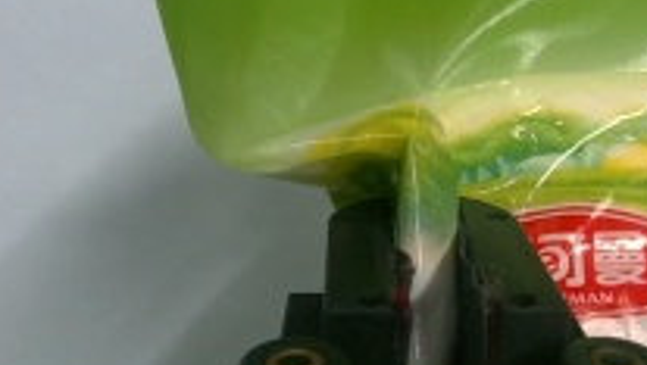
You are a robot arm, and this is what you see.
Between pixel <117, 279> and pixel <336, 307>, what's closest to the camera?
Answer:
pixel <336, 307>
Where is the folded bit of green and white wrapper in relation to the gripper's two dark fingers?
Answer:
Between the two fingers
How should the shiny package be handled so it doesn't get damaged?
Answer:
Grip it gently by its loose edge and avoid squeezing hard enough to tear it.
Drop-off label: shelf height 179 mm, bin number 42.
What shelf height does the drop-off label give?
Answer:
179 mm
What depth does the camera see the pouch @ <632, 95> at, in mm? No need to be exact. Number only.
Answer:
95
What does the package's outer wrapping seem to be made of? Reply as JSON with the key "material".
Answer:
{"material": "plastic film"}
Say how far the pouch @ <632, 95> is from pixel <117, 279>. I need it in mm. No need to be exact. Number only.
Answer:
112
